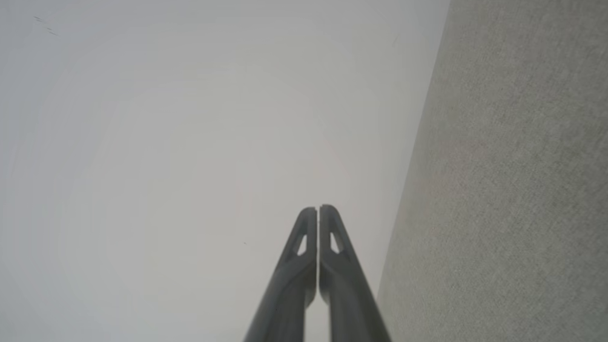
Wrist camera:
Can you tell how far point (583, 302) is from the camera? [inches] Round it.
Answer:
about 6 inches
Find the distance between point (442, 227) and the camera. [inches] Round it.
Answer:
about 12 inches
What's the depth to point (555, 147)? [inches] Round it.
Answer:
about 7 inches
what's the real distance point (548, 154) to point (442, 227)
[inches] Round it.
Answer:
about 6 inches
Depth-wise, point (548, 154) or point (440, 260): which comes first?
Answer:
point (548, 154)
